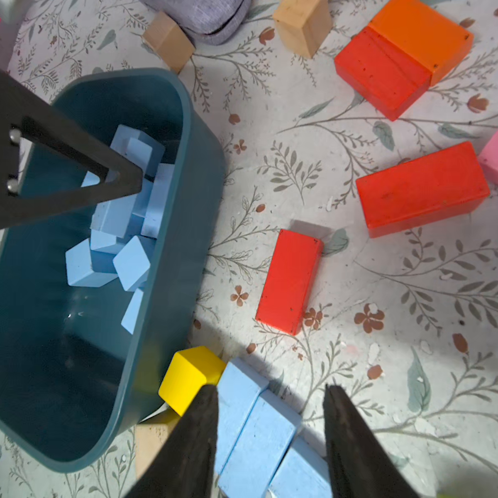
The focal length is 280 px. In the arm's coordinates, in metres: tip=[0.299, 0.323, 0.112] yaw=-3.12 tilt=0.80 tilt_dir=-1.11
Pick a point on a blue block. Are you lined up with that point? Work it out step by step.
Blue block: pixel (272, 422)
Where the gripper would land if lowered straight down: (331, 363)
Offset right in the picture ≈ -0.034 m
Offset up in the picture ≈ -0.032 m
Picture right, in the arm's axes = (cos(yaw), sin(yaw)) = (cos(-3.12), sin(-3.12)) = (-1.000, -0.022)
Picture up, in the arm's axes = (-sin(yaw), cos(yaw)) = (0.022, -1.000)
Move = offset right * picture right + offset up * picture up = -0.034 * (-1.000, -0.022) + (-0.032) * (0.022, -1.000) = (0.033, 0.033) m
New position = tip + move = (0.299, 0.323) + (0.033, 0.033) = (0.332, 0.356) m
Distance to move = sqrt(0.033^2 + 0.033^2) = 0.047 m
Lined up (within 0.02 m)? 0.047 >= 0.02, so no
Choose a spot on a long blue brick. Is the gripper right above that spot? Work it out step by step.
Long blue brick: pixel (300, 479)
Where the gripper would land if lowered straight down: (331, 363)
Offset right in the picture ≈ -0.017 m
Offset up in the picture ≈ -0.059 m
Picture right, in the arm's axes = (cos(yaw), sin(yaw)) = (cos(-3.12), sin(-3.12)) = (-1.000, -0.022)
Picture up, in the arm's axes = (-sin(yaw), cos(yaw)) = (0.022, -1.000)
Move = offset right * picture right + offset up * picture up = -0.017 * (-1.000, -0.022) + (-0.059) * (0.022, -1.000) = (0.016, 0.059) m
New position = tip + move = (0.299, 0.323) + (0.016, 0.059) = (0.315, 0.382) m
Distance to move = sqrt(0.016^2 + 0.059^2) = 0.061 m
Lined up (within 0.02 m)? 0.061 >= 0.02, so no
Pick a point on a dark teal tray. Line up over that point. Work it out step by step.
Dark teal tray: pixel (67, 377)
Where the gripper would land if lowered straight down: (331, 363)
Offset right in the picture ≈ -0.219 m
Offset up in the picture ≈ -0.022 m
Picture right, in the arm's axes = (cos(yaw), sin(yaw)) = (cos(-3.12), sin(-3.12)) = (-1.000, -0.022)
Picture up, in the arm's axes = (-sin(yaw), cos(yaw)) = (0.022, -1.000)
Move = offset right * picture right + offset up * picture up = -0.219 * (-1.000, -0.022) + (-0.022) * (0.022, -1.000) = (0.219, 0.027) m
New position = tip + move = (0.299, 0.323) + (0.219, 0.027) = (0.518, 0.350) m
Distance to move = sqrt(0.219^2 + 0.027^2) = 0.221 m
Lined up before the move (within 0.02 m)? 0.221 >= 0.02, so no
